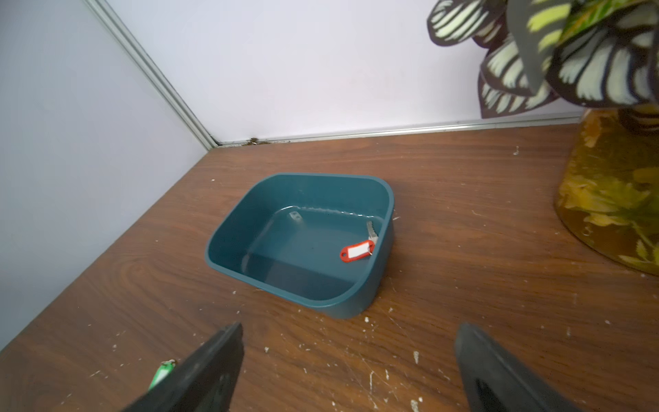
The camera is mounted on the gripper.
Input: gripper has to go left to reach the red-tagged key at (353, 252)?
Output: nope
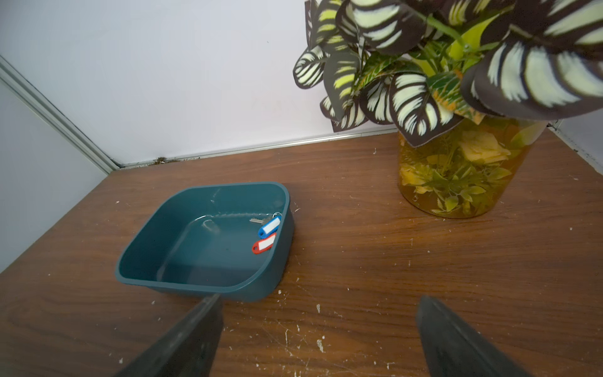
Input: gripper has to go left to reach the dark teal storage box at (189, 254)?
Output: yep
